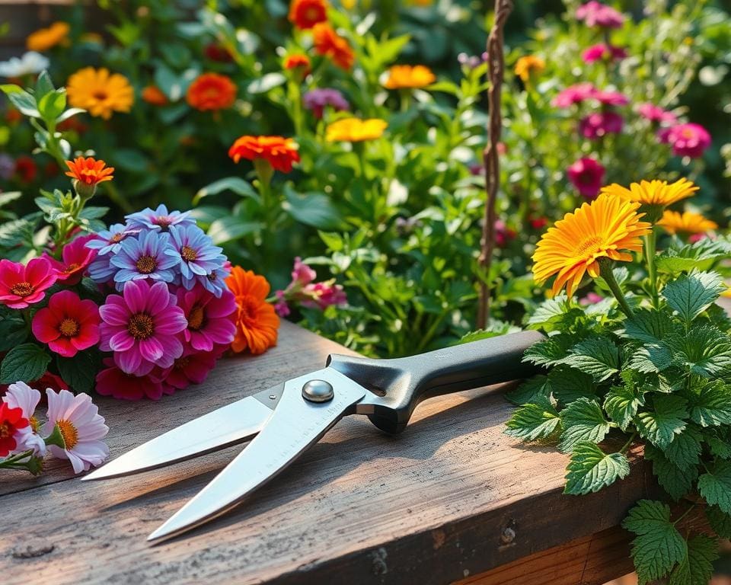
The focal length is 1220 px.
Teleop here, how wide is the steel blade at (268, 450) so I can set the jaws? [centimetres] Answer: 1.7 cm.
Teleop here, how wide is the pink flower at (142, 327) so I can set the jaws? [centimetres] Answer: 4.2 cm.
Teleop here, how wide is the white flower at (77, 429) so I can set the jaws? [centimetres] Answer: 3.3 cm.
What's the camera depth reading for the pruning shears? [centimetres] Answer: 49.7 cm.
